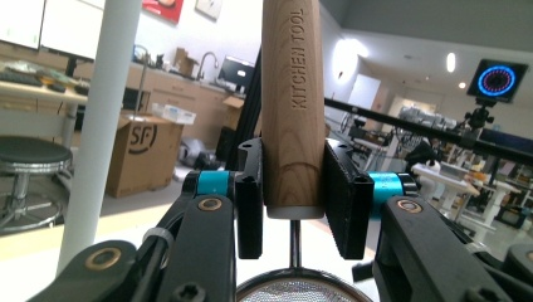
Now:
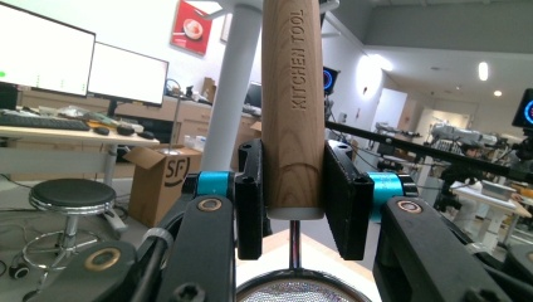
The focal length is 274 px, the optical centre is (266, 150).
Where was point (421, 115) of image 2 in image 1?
[392, 103]
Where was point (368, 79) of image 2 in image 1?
[344, 64]
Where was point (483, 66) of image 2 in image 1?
[451, 57]
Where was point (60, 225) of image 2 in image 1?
[8, 188]
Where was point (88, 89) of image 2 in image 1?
[41, 43]
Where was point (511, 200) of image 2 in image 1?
[463, 181]
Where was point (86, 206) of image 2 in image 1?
[36, 164]
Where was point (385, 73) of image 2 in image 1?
[360, 59]
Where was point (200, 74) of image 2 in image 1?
[172, 44]
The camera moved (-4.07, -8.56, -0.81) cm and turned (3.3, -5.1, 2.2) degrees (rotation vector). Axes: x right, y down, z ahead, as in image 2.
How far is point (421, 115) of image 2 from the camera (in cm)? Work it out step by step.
Same point in image 1: (392, 103)
Lens distortion: small
With the camera's turn undone = (392, 103) rotated by (-3.3, 5.1, -2.2) degrees = (420, 112)
Shift in y = 112 - 115 = -3 px, too small to triangulate
Depth: about 530.2 cm
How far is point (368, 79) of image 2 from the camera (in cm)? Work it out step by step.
Same point in image 1: (344, 64)
Lens distortion: small
With the camera's turn undone = (344, 64) rotated by (-3.3, 5.1, -2.2) degrees = (366, 75)
Shift in y = 75 - 79 = -4 px, too small to triangulate
Depth: about 575.7 cm
